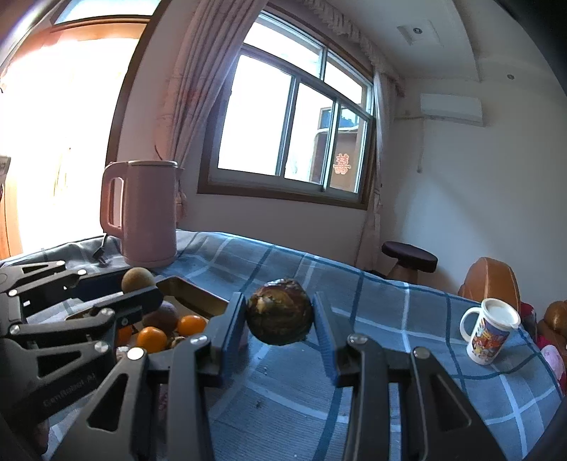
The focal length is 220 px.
Depth of the surface at (x=419, y=242) from the viewer?
Answer:
2093 millimeters
Which sits further from the lens, the surface at (x=329, y=293) or the surface at (x=381, y=237)?
Answer:
the surface at (x=381, y=237)
What distance is the surface at (x=246, y=304) from the camera at?
Answer:
118 millimeters
In the actual world, the surface at (x=343, y=351) is how far from the surface at (x=290, y=423)?
Answer:
154 millimeters
Which has the larger depth value, the surface at (x=290, y=423) or the surface at (x=343, y=351)?
Answer:
the surface at (x=290, y=423)
